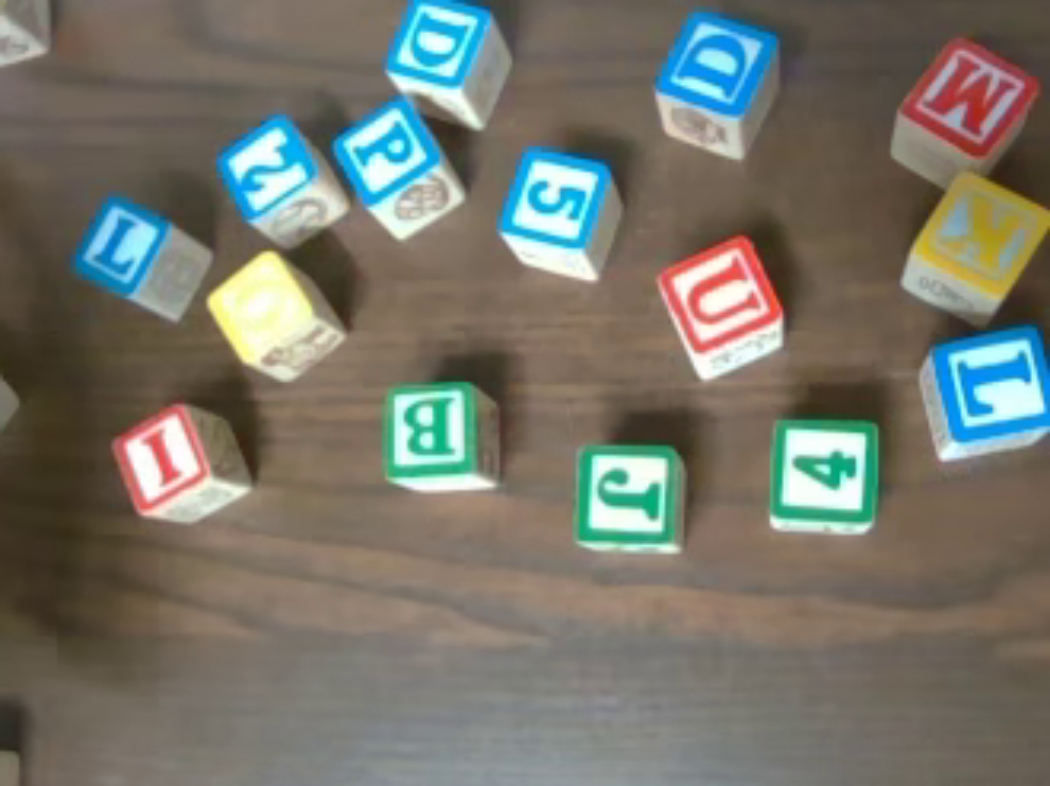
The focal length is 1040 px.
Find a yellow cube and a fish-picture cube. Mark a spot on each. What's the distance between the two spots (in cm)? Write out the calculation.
Yellow cube: at (987, 227), depth ≈ 30.0 cm
Fish-picture cube: at (717, 81), depth ≈ 32.3 cm
Difference in the image plane ≈ 9.1 cm
Depth difference = 32.3 - 30.0 = 2.3 cm
Distance = sqrt(difference in the image plane^2 + depth difference^2) = sqrt(9.1^2 + 2.3^2) = 9.4 cm
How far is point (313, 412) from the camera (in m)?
0.373
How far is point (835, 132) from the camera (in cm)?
34.5
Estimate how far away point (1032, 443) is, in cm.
31.8
